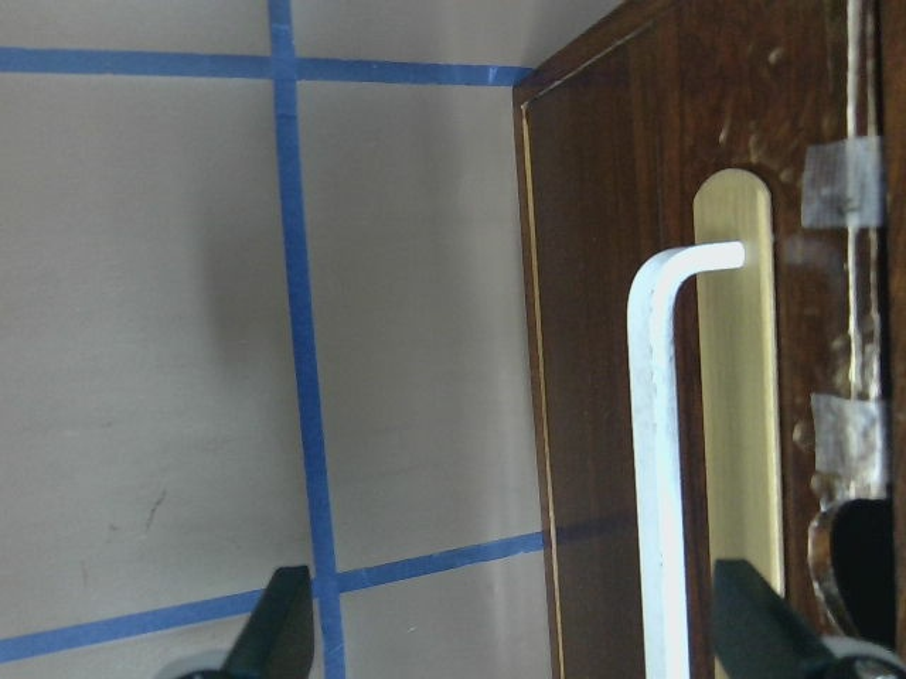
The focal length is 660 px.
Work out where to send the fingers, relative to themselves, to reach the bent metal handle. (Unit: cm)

4.5 centimetres to the right, 7.4 centimetres up, 2.8 centimetres forward

